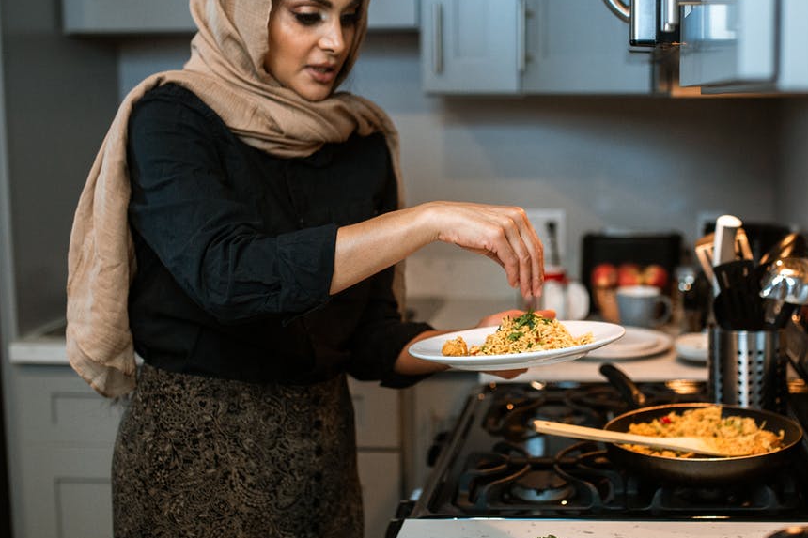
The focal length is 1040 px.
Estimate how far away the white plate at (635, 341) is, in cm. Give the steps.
Edge pixels: (588, 353), (670, 350)
Real size: about 17.5 cm
Apparent size = sqrt((670 - 588)^2 + (353 - 350)^2) = 82 px
Depth = focal length * real size / apparent size = 1040 * 17.5 / 82 = 222.0 cm
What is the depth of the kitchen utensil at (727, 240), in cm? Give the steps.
Edge pixels: (728, 214), (726, 263)
Real size: about 7.6 cm
Apparent size = sqrt((728 - 726)^2 + (263 - 214)^2) = 49 px
Depth = focal length * real size / apparent size = 1040 * 7.6 / 49 = 161.3 cm
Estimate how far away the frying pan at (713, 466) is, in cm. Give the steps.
Edge pixels: (599, 372), (803, 432)
Real size: about 25.6 cm
Apparent size = sqrt((803 - 599)^2 + (432 - 372)^2) = 213 px
Depth = focal length * real size / apparent size = 1040 * 25.6 / 213 = 125.0 cm
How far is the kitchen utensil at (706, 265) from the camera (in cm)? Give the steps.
Edge pixels: (707, 234), (713, 294)
Real size: about 9.9 cm
Apparent size = sqrt((713 - 707)^2 + (294 - 234)^2) = 60 px
Depth = focal length * real size / apparent size = 1040 * 9.9 / 60 = 171.6 cm
